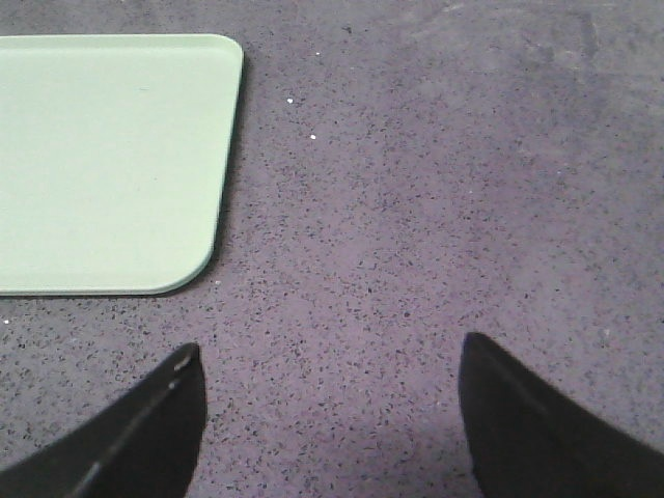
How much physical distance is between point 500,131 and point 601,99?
96 millimetres

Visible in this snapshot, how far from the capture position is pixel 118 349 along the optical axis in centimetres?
29.3

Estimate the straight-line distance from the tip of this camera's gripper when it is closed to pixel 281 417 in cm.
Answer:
16.7

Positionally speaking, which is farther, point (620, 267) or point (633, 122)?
point (633, 122)

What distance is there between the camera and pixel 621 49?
18.21 inches

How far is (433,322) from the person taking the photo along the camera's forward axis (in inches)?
11.86

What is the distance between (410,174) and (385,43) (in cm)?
16.7

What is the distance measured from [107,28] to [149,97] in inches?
4.83

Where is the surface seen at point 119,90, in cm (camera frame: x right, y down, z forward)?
(-17.4, -12.2, 42.9)

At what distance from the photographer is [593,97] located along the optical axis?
423mm

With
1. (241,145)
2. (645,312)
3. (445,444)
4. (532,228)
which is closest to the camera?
(445,444)

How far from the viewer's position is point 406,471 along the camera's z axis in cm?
25.3

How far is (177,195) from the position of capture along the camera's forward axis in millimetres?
359

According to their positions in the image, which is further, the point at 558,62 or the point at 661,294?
the point at 558,62

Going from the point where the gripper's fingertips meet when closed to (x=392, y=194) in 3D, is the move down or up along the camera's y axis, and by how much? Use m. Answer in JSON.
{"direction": "up", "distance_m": 0.062}

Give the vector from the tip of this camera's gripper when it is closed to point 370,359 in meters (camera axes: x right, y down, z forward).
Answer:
(0.021, 0.037, 0.171)

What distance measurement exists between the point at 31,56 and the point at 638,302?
1.684ft

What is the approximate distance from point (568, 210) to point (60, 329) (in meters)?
0.332

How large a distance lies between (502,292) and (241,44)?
32.5 cm

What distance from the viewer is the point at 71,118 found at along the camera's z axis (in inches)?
16.03

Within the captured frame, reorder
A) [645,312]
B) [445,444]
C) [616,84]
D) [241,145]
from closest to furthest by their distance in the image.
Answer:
[445,444] → [645,312] → [241,145] → [616,84]

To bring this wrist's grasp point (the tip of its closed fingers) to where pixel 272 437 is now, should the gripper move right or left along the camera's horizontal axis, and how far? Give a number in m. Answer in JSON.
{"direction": "left", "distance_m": 0.032}

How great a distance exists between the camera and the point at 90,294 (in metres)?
0.307

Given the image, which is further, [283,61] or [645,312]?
[283,61]

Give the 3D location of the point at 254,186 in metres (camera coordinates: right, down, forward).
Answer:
(-0.053, -0.037, 0.367)

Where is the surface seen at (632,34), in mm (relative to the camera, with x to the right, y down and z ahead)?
(281, -187, 476)

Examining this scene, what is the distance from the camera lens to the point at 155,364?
11.29 inches
